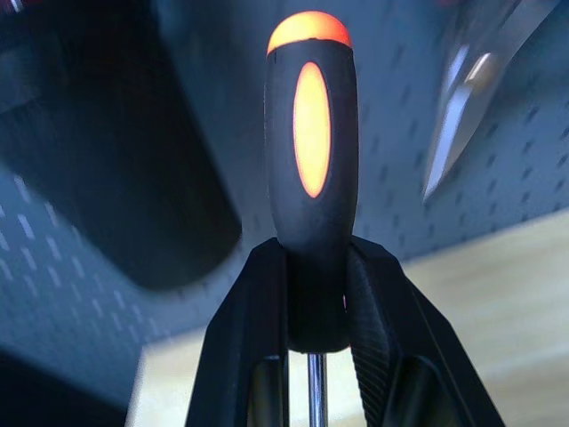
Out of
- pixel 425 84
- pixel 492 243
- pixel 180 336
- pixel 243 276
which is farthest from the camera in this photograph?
pixel 180 336

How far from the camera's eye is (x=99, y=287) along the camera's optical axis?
0.30 metres

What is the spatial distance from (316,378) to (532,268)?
0.23m

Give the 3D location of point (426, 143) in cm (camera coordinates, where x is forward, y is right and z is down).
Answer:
(21.6, 8.8, -4.5)

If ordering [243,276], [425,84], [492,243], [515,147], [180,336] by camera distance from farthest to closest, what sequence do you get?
1. [180,336]
2. [492,243]
3. [515,147]
4. [425,84]
5. [243,276]

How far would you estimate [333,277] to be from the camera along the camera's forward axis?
0.282 ft

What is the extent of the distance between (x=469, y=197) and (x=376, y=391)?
0.719ft

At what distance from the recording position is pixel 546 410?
0.20m

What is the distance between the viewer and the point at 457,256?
27.9cm

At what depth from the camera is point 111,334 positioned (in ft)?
1.14

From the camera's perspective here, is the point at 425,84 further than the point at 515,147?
No

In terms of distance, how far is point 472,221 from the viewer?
265 mm

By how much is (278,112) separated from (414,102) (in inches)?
5.58

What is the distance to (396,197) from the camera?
244 millimetres

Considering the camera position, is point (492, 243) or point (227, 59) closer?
point (227, 59)

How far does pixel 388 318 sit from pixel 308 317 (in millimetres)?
26

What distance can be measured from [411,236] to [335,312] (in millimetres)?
203

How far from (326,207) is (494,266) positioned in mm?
236

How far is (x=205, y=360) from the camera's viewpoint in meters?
0.06

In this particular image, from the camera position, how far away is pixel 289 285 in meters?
0.09

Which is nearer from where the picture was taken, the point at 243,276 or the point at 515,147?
the point at 243,276

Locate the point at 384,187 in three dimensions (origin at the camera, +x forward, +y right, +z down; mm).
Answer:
(237, 68, -19)

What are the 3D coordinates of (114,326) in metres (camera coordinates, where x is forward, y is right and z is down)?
(0.338, -0.164, 0.108)
